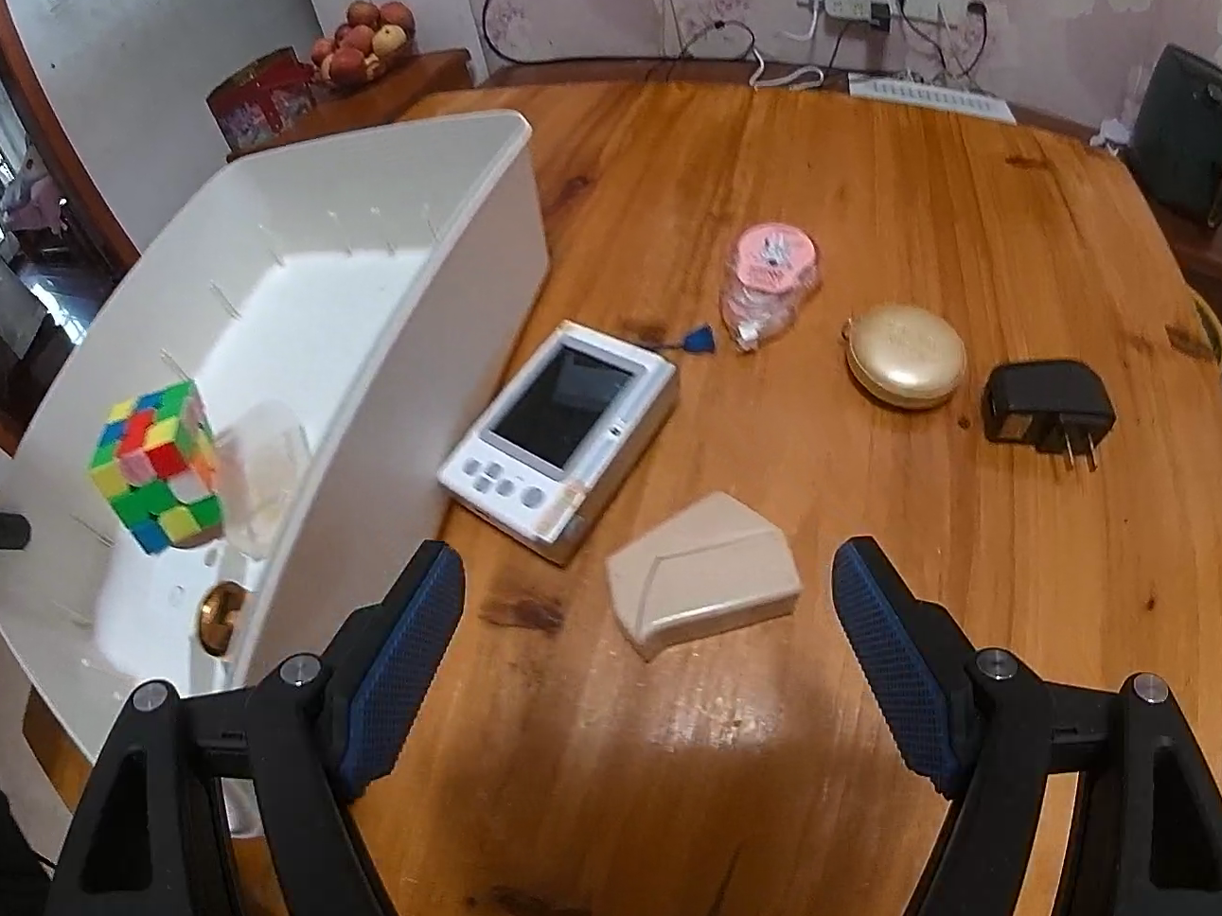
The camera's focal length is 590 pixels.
> How distant is the beige case @ column 699, row 587 from the gold-capped bottle @ column 218, row 611? Answer in a sentence.
I'd say 177 millimetres.
> How long is the beige case @ column 699, row 587? Answer in a sentence.
It comes to about 61 millimetres.
> Please report the distance between the lens and the gold-capped bottle @ column 218, row 611. Answer in a sentence.
The depth is 160 millimetres.
